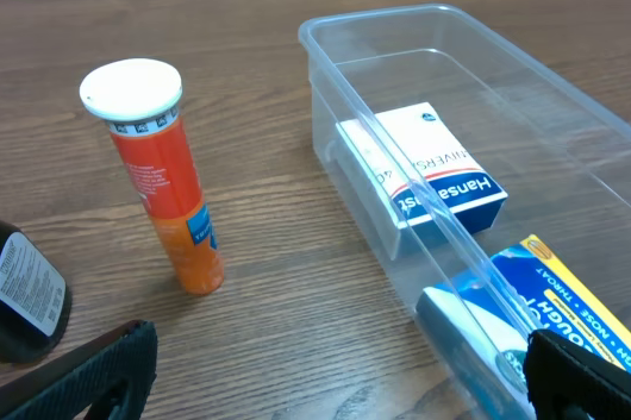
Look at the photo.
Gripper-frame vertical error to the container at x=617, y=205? down: 1.2 inches
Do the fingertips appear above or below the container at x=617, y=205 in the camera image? below
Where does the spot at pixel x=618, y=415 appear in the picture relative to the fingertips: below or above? below
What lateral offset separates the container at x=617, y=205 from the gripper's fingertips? right: 6.7 inches
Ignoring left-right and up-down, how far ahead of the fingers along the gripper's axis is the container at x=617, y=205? approximately 5.6 inches
